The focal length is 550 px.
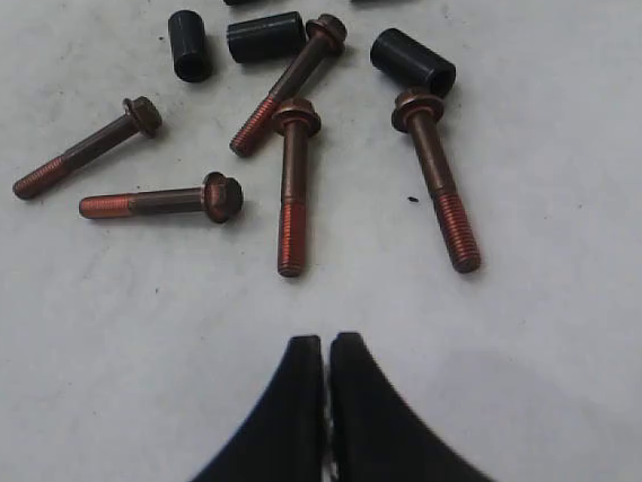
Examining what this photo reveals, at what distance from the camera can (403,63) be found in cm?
21.7

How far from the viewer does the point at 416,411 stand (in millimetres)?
166

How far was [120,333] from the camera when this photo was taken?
0.683ft

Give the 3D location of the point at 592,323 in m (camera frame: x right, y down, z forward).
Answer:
(0.079, 0.024, 0.164)

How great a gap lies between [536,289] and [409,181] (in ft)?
0.20

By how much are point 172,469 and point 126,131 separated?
146 millimetres

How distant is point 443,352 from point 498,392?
0.02 metres

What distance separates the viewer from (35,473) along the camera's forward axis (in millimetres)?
190

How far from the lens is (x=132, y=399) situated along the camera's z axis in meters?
0.19

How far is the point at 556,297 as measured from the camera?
0.17 metres

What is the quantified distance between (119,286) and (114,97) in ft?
0.36

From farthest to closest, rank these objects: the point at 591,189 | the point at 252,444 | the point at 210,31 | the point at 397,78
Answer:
the point at 210,31
the point at 397,78
the point at 591,189
the point at 252,444

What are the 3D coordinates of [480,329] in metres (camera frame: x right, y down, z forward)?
(0.049, 0.027, 0.172)

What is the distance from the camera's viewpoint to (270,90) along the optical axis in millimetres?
238

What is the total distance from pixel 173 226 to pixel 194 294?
0.114ft

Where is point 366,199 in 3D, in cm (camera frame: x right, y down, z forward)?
(1.7, -1.6, 20.7)

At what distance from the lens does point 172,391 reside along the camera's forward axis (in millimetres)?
191

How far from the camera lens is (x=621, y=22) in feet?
0.70

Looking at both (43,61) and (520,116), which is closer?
(520,116)

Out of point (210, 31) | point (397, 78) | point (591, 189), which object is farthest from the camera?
point (210, 31)

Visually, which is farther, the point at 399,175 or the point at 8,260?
the point at 8,260

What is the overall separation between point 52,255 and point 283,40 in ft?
0.45

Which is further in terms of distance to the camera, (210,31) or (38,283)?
(210,31)
